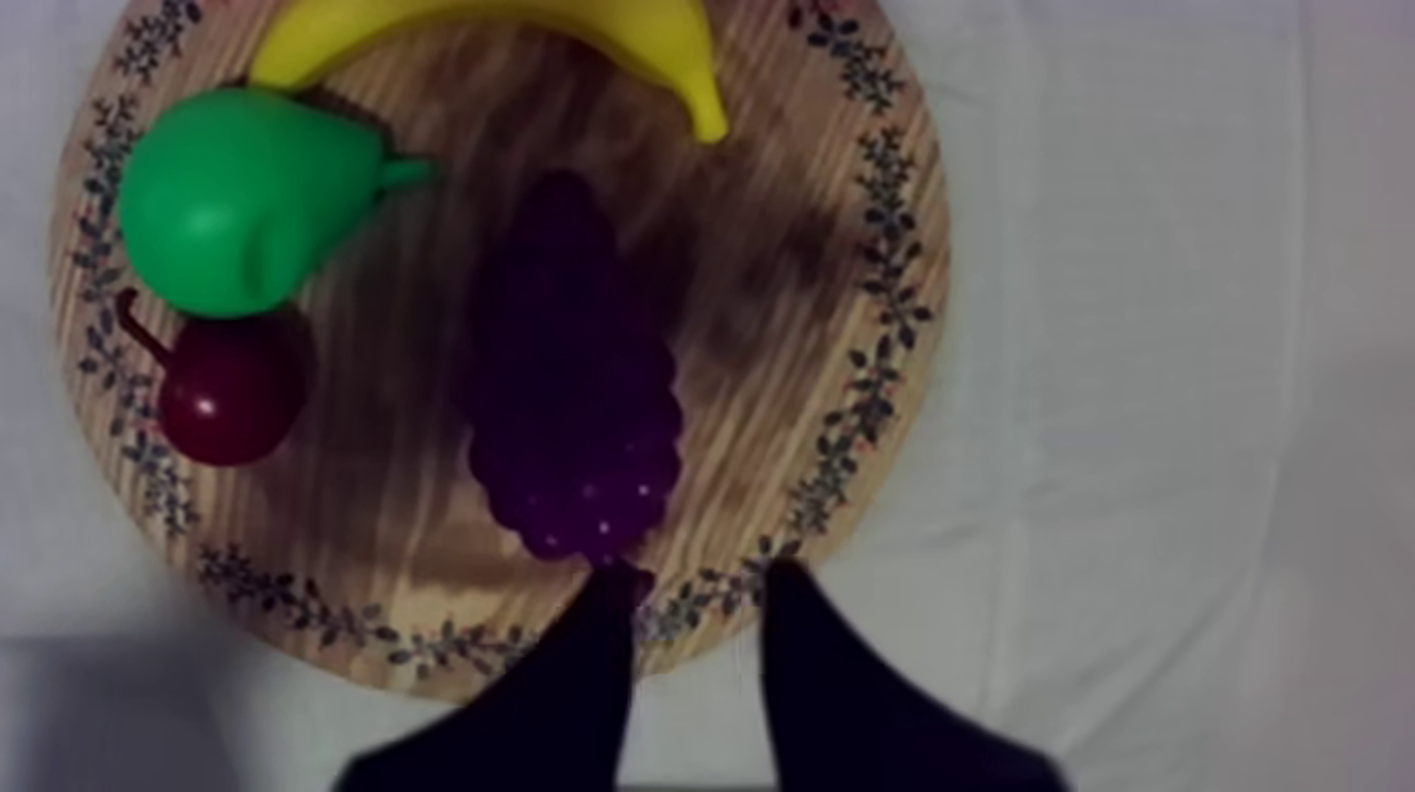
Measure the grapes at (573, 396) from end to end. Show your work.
Real size ≈ 10.9 cm
Edges: (573, 175), (573, 555)
Size in the image = 555 - 175 = 380 px
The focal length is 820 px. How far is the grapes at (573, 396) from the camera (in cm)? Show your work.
Depth = focal length × real size / size in the image = 820 × 10.9 / 380 = 23.5 cm
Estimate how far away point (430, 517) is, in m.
0.259
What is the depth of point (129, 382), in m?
0.213
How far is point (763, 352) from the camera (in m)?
0.272
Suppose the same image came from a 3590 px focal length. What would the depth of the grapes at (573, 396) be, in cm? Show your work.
Depth = focal length × real size / size in the image = 3590 × 10.9 / 380 = 103.0 cm
